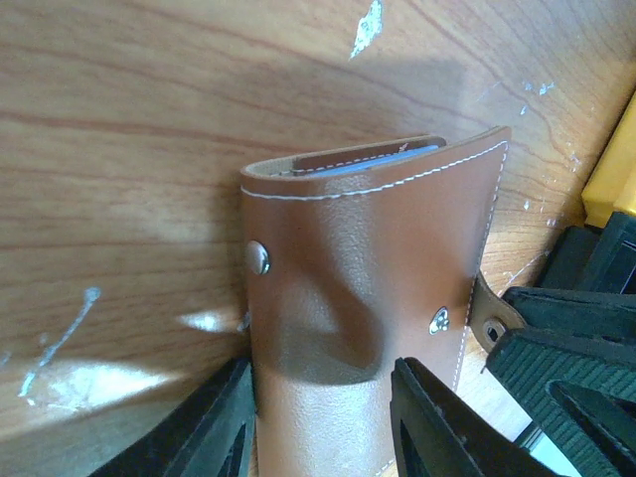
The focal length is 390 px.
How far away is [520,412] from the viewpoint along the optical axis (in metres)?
0.426

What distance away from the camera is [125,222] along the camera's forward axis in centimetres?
6.5

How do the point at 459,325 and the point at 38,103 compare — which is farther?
the point at 459,325

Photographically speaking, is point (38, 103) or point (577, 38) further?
point (577, 38)

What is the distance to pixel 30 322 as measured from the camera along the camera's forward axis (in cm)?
6.0

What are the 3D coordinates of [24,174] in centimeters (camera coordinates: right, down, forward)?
(-4.0, -0.9, 5.3)

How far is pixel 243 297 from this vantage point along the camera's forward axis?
89mm

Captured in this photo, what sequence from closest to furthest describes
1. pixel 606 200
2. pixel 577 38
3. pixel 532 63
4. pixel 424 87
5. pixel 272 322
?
pixel 272 322
pixel 424 87
pixel 532 63
pixel 577 38
pixel 606 200

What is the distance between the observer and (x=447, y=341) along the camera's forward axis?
0.405 ft

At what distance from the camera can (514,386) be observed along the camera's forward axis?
11.1 centimetres

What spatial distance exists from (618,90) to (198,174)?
0.925 ft

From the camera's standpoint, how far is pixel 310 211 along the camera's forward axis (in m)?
0.068

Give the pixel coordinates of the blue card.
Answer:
[383, 159]

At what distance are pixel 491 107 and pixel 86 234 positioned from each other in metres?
0.132

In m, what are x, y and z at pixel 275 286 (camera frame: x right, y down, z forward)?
(-0.008, 0.009, 0.076)

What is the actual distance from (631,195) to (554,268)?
0.062m

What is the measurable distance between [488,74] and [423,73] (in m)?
0.037

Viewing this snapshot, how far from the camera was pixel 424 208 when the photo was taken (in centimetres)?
8.5
